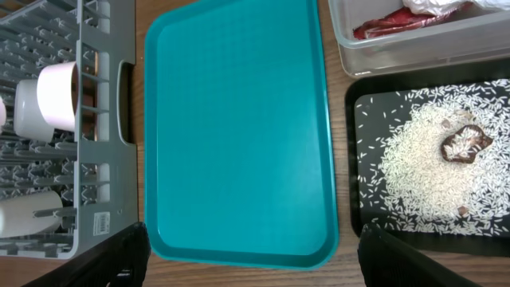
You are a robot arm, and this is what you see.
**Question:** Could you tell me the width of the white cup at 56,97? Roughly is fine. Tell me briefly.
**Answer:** The width of the white cup at 56,97 is 0.06 metres.

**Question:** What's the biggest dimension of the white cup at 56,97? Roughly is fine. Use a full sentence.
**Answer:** In the real world, the longest dimension of the white cup at 56,97 is about 0.10 metres.

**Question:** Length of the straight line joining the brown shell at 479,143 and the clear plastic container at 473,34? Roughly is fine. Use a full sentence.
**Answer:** Taking depth into account, the brown shell at 479,143 and the clear plastic container at 473,34 are 0.11 metres apart.

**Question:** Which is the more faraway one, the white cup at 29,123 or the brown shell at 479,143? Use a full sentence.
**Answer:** Between the white cup at 29,123 and the brown shell at 479,143, the more distant from the lens is the white cup.

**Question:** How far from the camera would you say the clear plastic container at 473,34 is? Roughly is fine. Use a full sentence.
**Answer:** In this image, the depth of the clear plastic container at 473,34 is roughly 0.23 metres.

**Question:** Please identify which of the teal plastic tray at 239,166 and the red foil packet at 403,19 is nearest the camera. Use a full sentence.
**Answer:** Between the teal plastic tray at 239,166 and the red foil packet at 403,19, the one more in the foreground is the red foil packet.

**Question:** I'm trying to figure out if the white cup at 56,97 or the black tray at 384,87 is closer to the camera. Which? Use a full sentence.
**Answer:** Of the white cup at 56,97 and the black tray at 384,87, the one in front from the camera's view is the black tray.

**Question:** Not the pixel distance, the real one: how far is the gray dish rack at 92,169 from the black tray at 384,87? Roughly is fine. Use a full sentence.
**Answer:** A straight line from the gray dish rack at 92,169 to the black tray at 384,87 would be 0.42 metres long.

